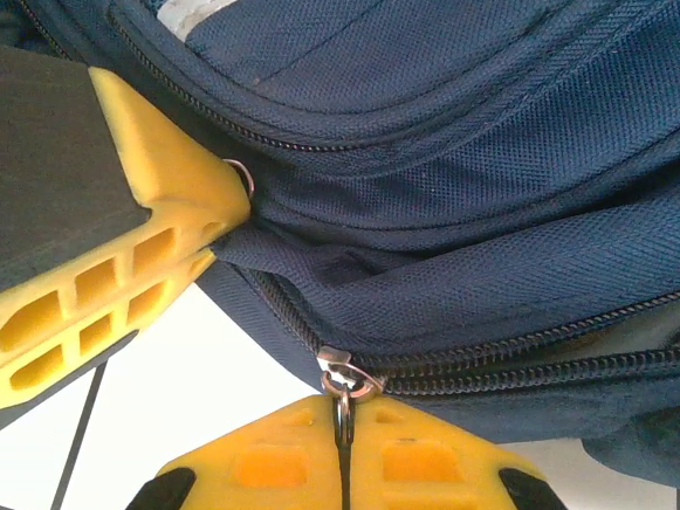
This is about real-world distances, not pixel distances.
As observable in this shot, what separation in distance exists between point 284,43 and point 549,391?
0.098 m

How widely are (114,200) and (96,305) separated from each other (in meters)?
0.022

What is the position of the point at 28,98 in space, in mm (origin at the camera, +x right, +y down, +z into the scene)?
(-49, -25, 71)

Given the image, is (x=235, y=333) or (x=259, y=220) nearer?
(x=259, y=220)

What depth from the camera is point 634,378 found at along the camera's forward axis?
103mm

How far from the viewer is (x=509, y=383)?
104 millimetres

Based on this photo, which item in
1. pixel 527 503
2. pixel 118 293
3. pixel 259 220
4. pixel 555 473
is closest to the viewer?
pixel 527 503

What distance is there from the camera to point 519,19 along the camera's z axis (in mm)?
85

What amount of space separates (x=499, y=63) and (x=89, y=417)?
0.172 metres

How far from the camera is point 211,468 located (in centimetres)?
6.4

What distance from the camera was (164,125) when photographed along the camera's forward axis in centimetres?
8.6

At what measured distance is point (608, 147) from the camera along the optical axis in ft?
0.302

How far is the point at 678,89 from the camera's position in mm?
90

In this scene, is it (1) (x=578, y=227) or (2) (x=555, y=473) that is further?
(2) (x=555, y=473)

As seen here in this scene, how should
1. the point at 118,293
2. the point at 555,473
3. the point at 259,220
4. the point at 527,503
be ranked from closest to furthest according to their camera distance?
the point at 527,503 < the point at 118,293 < the point at 259,220 < the point at 555,473

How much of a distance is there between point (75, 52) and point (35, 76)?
0.051 meters

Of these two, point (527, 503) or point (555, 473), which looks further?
point (555, 473)

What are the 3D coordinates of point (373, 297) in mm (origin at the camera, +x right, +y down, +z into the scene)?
(7, 9, 100)

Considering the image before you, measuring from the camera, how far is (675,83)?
0.294ft

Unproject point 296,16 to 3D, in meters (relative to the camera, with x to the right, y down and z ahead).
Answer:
(-0.009, -0.048, 0.091)

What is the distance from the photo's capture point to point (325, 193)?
0.104 m

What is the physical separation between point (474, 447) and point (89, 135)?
0.254 ft
